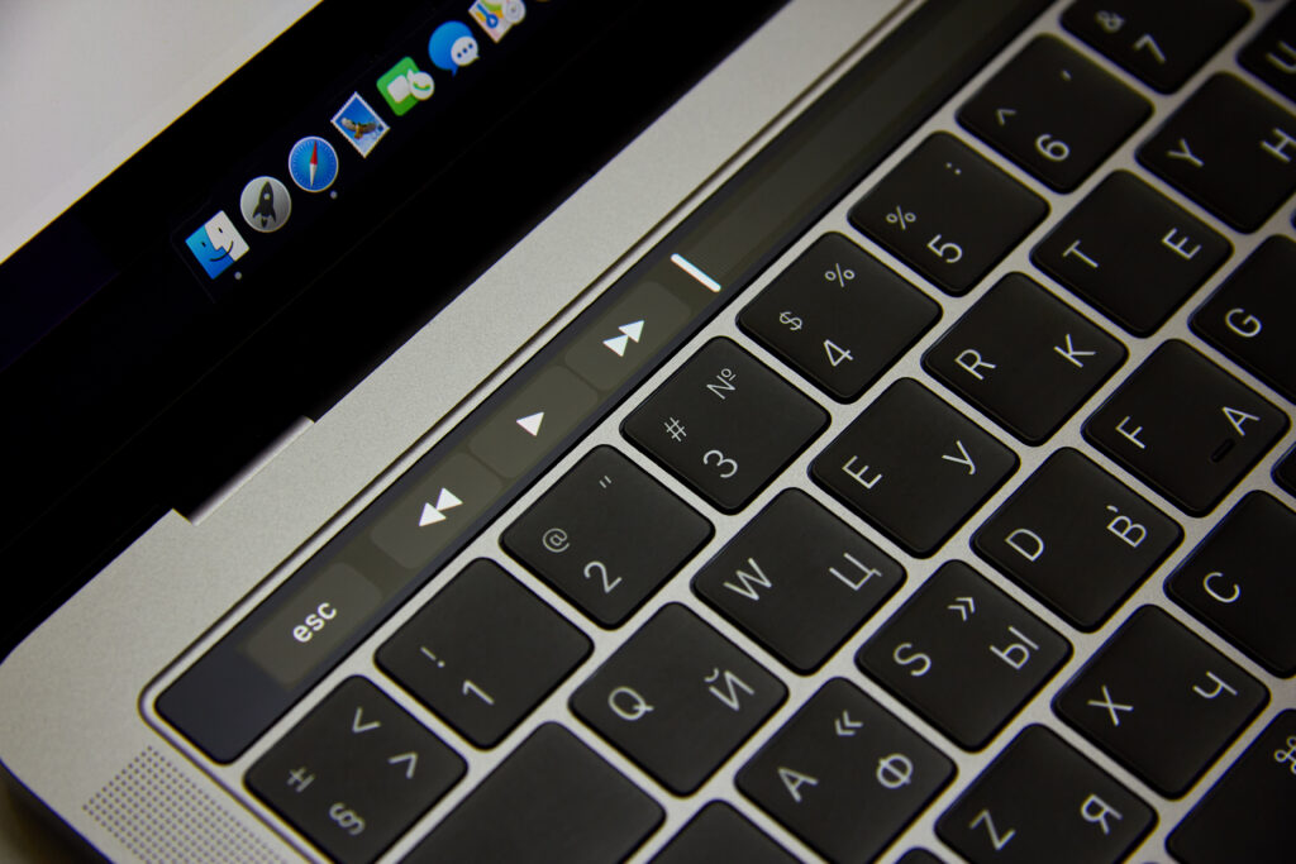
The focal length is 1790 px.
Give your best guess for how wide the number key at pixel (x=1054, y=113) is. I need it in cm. 1.6
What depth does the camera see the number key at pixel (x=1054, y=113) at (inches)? 8.0
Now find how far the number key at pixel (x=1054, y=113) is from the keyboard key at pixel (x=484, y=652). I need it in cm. 8.9
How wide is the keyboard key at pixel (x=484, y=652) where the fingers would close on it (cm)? 1.9
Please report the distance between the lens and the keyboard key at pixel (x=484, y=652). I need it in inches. 7.2
